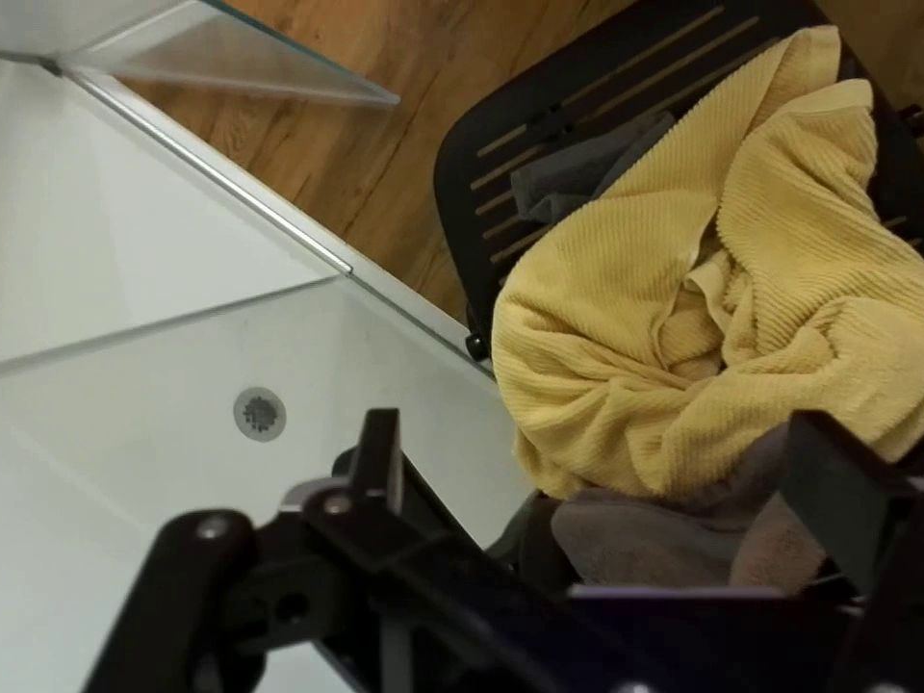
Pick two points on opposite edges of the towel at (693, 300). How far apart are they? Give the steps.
Actual size ≈ 38.8 cm
Opposite edges: (495, 372), (887, 231)
Size in the image = √((887 - 495)² + (372 - 231)²) = 417 px
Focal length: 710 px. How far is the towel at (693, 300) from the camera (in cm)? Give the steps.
Depth = focal length · actual size / size in the image = 710 · 38.8 / 417 = 66.1 cm
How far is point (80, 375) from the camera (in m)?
0.623
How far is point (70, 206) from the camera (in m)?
1.355
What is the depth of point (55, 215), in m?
1.366
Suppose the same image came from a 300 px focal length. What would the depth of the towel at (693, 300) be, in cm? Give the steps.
Depth = focal length · actual size / size in the image = 300 · 38.8 / 417 = 27.9 cm
